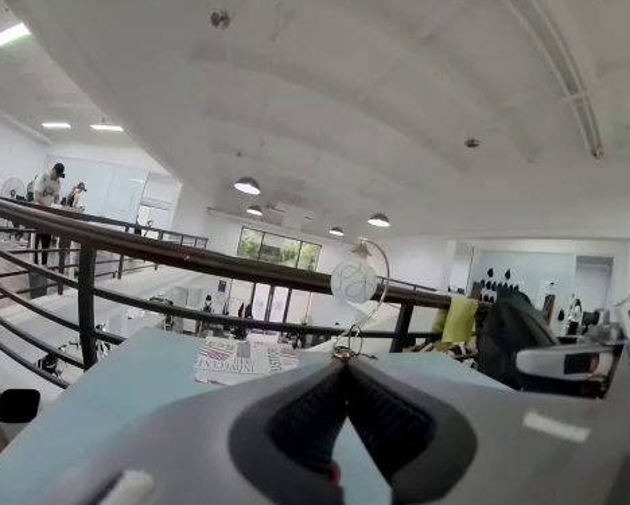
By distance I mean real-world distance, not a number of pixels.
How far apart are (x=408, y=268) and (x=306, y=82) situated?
448.4cm

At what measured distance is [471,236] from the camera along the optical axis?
3.51 metres

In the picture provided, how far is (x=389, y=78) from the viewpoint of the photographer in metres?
2.14

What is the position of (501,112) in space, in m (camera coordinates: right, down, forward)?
(2.499, -2.011, 1.805)

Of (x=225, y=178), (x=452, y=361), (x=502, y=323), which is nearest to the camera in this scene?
(x=452, y=361)

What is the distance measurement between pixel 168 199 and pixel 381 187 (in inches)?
200.26

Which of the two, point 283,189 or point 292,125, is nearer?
point 292,125

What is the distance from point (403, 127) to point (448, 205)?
7.403 ft

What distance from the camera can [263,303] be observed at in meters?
7.03

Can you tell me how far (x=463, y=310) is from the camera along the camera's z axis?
3.154 feet

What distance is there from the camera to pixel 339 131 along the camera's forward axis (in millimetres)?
3395

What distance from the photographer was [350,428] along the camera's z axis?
0.31m

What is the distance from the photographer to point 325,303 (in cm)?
653.0

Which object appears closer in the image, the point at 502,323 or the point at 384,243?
the point at 502,323

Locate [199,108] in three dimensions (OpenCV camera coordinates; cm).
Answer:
(-219.6, -268.9, 315.3)

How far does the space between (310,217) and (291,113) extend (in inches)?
129.15

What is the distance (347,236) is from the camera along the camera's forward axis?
653.4cm

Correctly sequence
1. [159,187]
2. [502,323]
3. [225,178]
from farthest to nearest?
[225,178] → [159,187] → [502,323]

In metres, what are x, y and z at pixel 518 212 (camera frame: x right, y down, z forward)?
(3.861, -0.842, 2.745)

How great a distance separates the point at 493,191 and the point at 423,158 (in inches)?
66.53

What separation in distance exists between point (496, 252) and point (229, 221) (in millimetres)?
7658

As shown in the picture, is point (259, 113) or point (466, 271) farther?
point (466, 271)

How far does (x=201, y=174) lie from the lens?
4615 millimetres
